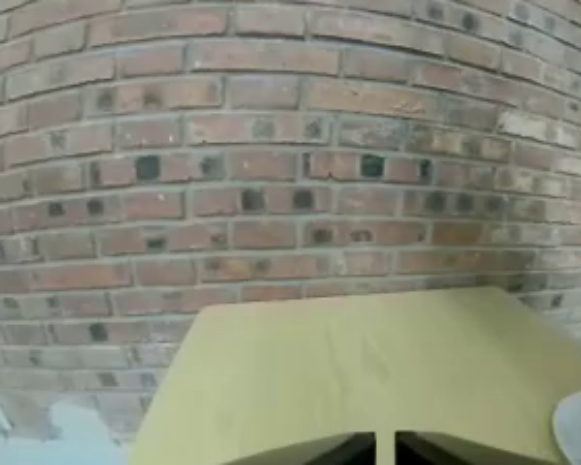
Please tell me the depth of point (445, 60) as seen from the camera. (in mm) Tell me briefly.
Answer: The distance from the camera to point (445, 60) is 493 mm.
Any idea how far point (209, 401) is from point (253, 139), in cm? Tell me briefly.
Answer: The straight-line distance between point (209, 401) and point (253, 139) is 39.5 cm.
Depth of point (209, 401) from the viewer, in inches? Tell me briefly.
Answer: Relative to the camera, point (209, 401) sits at a depth of 12.8 in.
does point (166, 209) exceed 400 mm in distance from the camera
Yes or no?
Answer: yes
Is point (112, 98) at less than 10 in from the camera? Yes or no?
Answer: no
